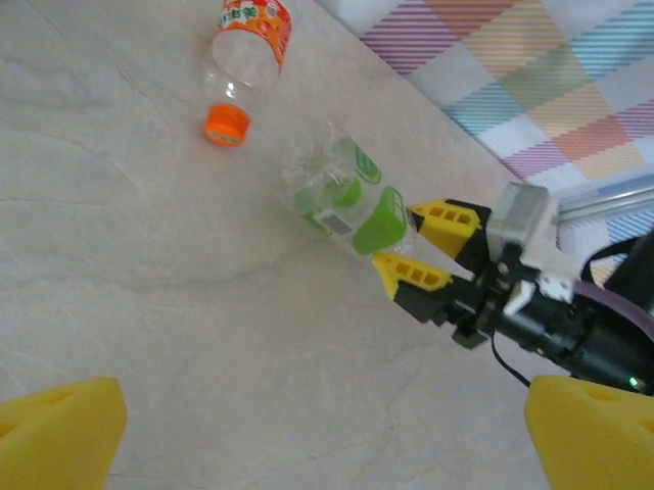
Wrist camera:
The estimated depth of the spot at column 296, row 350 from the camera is 32 centimetres.
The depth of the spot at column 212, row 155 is 31 centimetres.
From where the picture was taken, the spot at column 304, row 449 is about 31 centimetres away.
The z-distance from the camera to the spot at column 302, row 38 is 41 centimetres.
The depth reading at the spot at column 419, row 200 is 49 centimetres.
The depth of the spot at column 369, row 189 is 28 centimetres.
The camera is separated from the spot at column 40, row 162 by 23 centimetres.
